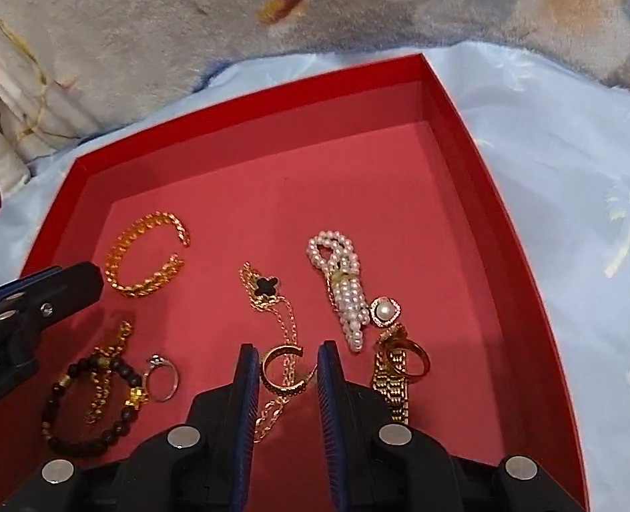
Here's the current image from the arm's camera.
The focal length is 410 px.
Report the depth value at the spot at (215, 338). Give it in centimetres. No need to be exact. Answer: 20 centimetres.
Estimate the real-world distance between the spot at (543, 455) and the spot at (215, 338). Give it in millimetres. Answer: 154 millimetres.
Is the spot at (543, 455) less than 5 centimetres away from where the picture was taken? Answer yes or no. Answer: No.
